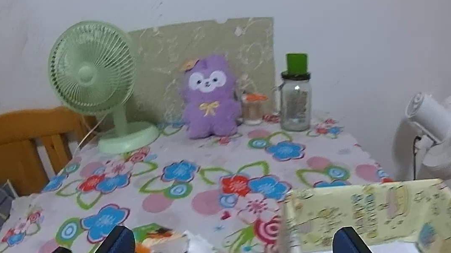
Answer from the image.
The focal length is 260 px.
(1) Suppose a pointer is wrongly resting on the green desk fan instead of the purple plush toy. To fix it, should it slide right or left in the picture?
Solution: right
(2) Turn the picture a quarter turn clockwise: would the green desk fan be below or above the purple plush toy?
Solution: above
